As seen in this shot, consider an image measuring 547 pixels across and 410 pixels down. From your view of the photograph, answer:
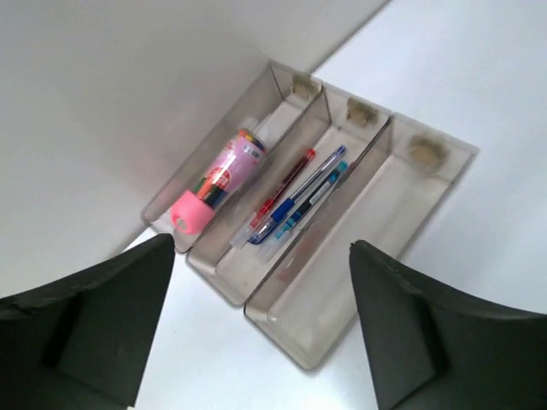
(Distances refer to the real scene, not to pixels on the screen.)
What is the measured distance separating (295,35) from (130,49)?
193 millimetres

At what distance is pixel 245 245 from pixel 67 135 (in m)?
0.20

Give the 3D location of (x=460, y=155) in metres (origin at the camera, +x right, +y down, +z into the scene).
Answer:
(0.161, -0.046, 0.288)

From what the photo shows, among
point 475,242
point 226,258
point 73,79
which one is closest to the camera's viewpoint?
point 73,79

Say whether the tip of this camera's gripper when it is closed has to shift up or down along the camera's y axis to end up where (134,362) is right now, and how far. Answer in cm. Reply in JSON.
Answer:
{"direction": "down", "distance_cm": 3.5}

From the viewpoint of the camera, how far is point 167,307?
36.7 cm

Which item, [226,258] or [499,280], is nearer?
[499,280]

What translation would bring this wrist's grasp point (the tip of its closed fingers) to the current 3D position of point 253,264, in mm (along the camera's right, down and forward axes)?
(-15, 43, 208)

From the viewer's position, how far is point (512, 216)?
0.31 meters

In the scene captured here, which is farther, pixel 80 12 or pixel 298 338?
pixel 298 338

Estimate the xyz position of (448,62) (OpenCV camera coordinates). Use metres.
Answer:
(0.205, -0.171, 0.390)

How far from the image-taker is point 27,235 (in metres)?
0.32

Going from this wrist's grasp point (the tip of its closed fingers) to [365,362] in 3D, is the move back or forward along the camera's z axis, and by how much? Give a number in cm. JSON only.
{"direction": "forward", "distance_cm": 14.4}

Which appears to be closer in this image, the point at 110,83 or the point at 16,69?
the point at 16,69

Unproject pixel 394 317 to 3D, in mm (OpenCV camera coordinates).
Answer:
(35, 31, 96)

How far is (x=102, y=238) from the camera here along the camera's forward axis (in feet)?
1.26

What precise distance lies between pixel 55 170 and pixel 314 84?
0.869ft

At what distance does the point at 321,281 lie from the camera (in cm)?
33.1

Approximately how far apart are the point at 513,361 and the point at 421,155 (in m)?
0.30

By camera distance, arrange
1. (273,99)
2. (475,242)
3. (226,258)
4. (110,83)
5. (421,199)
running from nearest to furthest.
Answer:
1. (110,83)
2. (475,242)
3. (421,199)
4. (226,258)
5. (273,99)

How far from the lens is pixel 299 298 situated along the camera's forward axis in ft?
1.08

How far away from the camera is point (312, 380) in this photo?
300 millimetres

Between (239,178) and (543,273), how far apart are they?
0.29 m

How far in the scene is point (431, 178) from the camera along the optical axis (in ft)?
1.12

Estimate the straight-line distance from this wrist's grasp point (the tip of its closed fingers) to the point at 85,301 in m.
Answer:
0.08

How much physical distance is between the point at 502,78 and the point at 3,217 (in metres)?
0.52

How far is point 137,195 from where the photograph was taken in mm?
379
